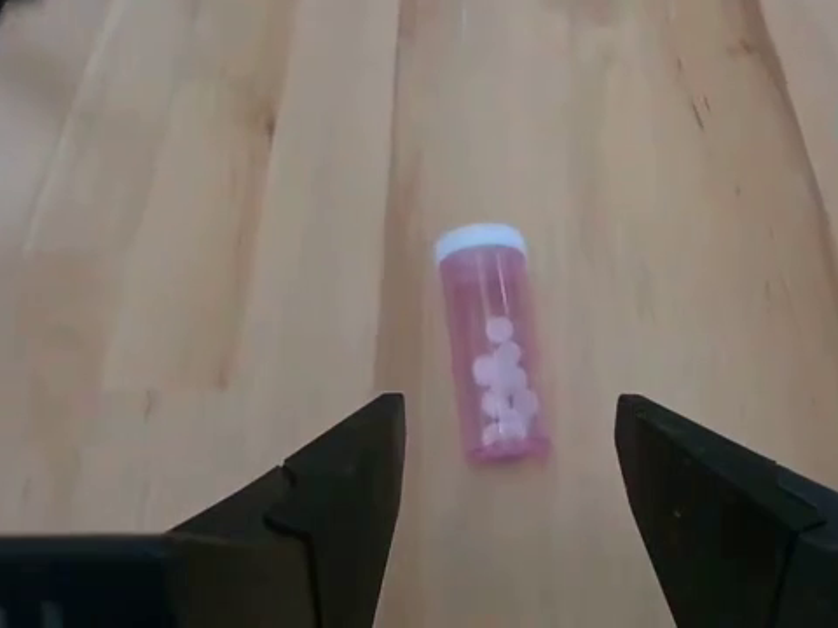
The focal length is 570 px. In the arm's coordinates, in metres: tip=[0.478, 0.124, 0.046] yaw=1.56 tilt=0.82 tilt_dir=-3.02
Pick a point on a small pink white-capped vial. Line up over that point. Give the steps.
Small pink white-capped vial: at (480, 250)
Spot straight below the gripper: (533, 465)
Error right in the image ≈ -0.011 m
Error up in the image ≈ 0.054 m
Image right, in the arm's axes = (cos(yaw), sin(yaw)) = (cos(1.56), sin(1.56)) = (0.011, 1.000)
Image up, in the arm's axes = (-sin(yaw), cos(yaw)) = (-1.000, 0.011)
Move = error right × image right + error up × image up = -0.011 × (0.011, 1.000) + 0.054 × (-1.000, 0.011) = (-0.054, -0.010) m
Goal = tip + move = (0.478, 0.124) + (-0.054, -0.010) = (0.424, 0.114) m
Distance to move = √((-0.054)² + (-0.010)²) = 0.055 m
Lined up before moving (within 0.02 m)? 0.055 ≥ 0.02, so no
